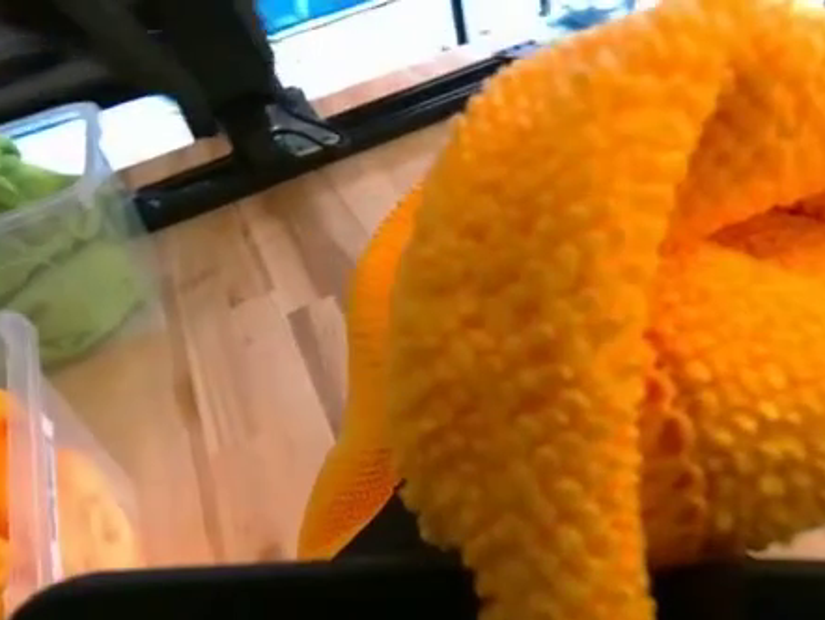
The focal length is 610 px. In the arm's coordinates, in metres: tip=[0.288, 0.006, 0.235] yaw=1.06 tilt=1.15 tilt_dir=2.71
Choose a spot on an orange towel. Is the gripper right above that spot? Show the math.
Orange towel: pixel (669, 337)
Going straight down, the gripper lands at: (515, 440)
Gap right in the picture: about 0.021 m
Gap up in the picture: about -0.018 m (as if seen from straight overhead; perspective puts the point's pixel above the landing spot)
Picture right, in the arm's axes = (cos(yaw), sin(yaw)) = (cos(1.06), sin(1.06)) = (0.489, 0.872)
Picture up, in the arm's axes = (-sin(yaw), cos(yaw)) = (-0.872, 0.489)
Move = gap right * picture right + gap up * picture up = 0.021 * (0.489, 0.872) + (-0.018) * (-0.872, 0.489) = (0.026, 0.010) m
New position = tip + move = (0.288, 0.006) + (0.026, 0.010) = (0.314, 0.016) m
Length of the move = sqrt(0.026^2 + 0.010^2) = 0.028 m
Lined up (within 0.02 m)? 0.028 >= 0.02, so no
